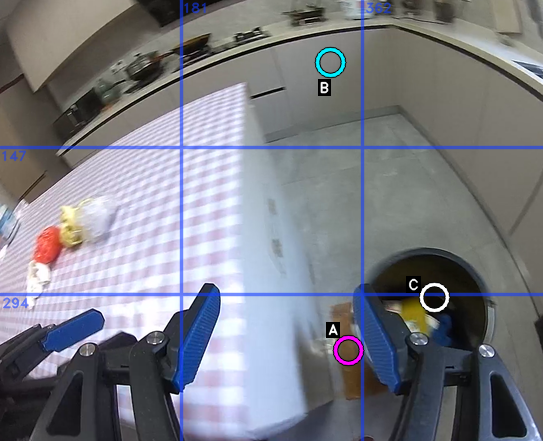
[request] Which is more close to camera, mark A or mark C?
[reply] mark C
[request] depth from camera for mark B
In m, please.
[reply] 1.43m
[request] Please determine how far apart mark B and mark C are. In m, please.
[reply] 1.61m
